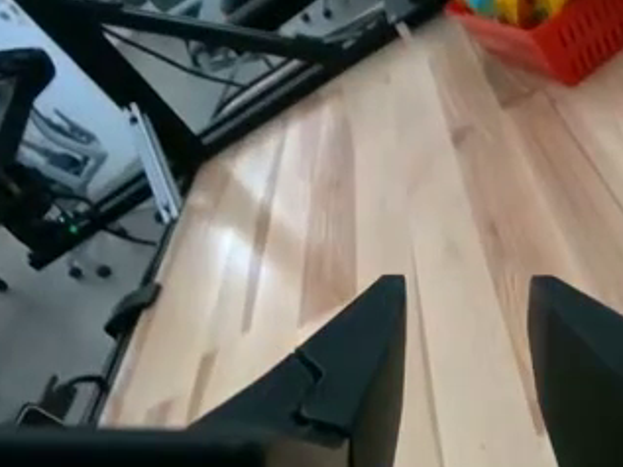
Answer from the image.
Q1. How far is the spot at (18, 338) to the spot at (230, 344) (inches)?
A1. Roughly 139.0 in.

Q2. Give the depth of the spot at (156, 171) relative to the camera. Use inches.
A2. Roughly 29.8 in.

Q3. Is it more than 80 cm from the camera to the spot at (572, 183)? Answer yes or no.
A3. No.

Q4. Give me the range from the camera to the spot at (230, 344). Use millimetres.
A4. Roughly 463 mm.

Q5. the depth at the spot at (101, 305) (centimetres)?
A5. Roughly 326.6 cm.

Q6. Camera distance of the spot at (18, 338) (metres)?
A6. Roughly 3.644 m.

